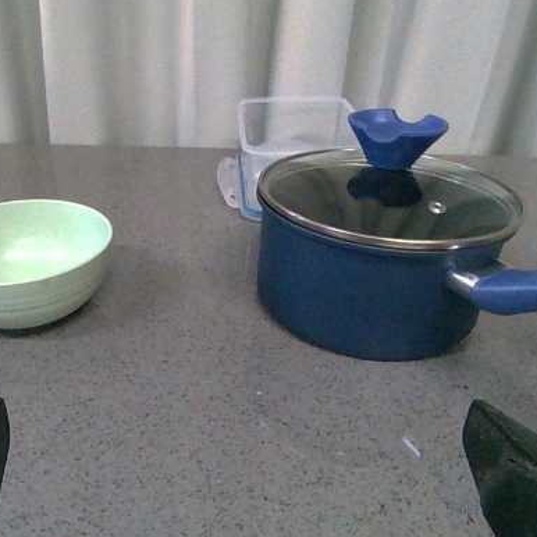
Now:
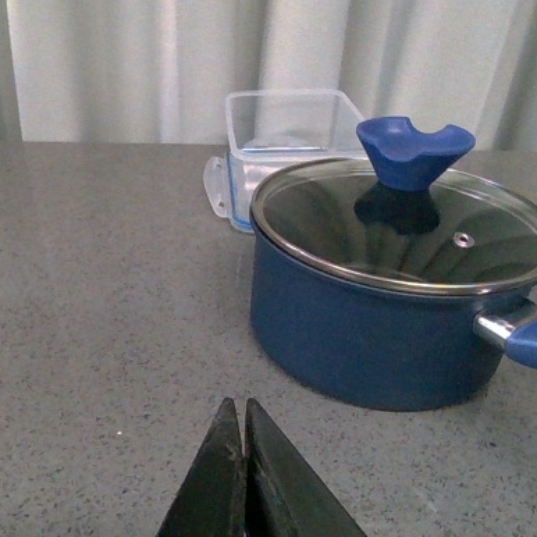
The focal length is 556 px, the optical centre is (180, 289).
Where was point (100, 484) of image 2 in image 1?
[127, 409]
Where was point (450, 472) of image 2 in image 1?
[426, 406]
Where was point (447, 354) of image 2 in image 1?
[424, 305]
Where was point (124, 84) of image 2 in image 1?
[145, 91]
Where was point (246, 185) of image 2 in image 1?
[255, 175]
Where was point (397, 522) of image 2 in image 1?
[378, 441]
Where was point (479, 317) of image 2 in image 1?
[451, 272]
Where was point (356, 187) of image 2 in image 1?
[350, 171]
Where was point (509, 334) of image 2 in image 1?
[475, 282]
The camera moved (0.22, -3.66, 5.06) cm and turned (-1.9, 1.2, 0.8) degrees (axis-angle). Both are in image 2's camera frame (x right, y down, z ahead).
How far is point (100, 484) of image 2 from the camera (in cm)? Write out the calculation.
In image 1: (127, 409)
Lens distortion: small
Corrected for the turn = (127, 409) rotated by (1.9, -1.2, -0.8) degrees = (117, 391)
Shift in y = 391 - 484 = -93 px
Pixels from centre = 391 - 289 = 102 px
Depth = (focal length * move down - pixels from centre * move ahead) / shift = (556 * (-3.66) - 102 * 5.06) / (-93) = (-2034.96 - 516.12) / (-93) = -2551.08 / (-93) = 27.4 cm
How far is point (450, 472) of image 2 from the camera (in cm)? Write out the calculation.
In image 1: (426, 406)
Lens distortion: small
Corrected for the turn = (426, 406) rotated by (1.9, -1.2, -0.8) degrees = (412, 383)
Shift in y = 383 - 472 = -89 px
Pixels from centre = 383 - 289 = 94 px
Depth = (focal length * move down - pixels from centre * move ahead) / shift = (556 * (-3.66) - 94 * 5.06) / (-89) = (-2034.96 - 475.64) / (-89) = -2510.6 / (-89) = 28.2 cm
